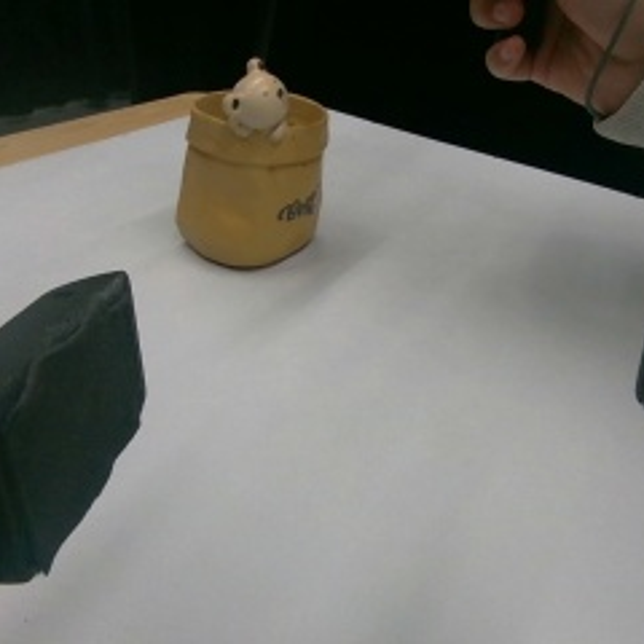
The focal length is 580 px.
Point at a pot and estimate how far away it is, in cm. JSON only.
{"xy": [253, 183], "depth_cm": 29.9}
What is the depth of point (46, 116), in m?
2.211
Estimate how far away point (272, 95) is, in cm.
27.0
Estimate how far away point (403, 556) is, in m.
0.193
